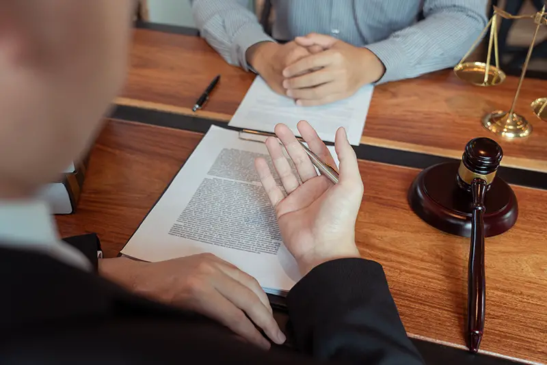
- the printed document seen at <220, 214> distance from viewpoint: 941 millimetres
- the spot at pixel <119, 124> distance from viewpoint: 1108 millimetres
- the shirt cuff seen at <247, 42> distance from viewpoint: 1252 millimetres
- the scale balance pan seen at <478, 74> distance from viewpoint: 1180 millimetres
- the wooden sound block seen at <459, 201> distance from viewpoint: 934 millimetres
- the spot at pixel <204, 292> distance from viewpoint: 805 millimetres
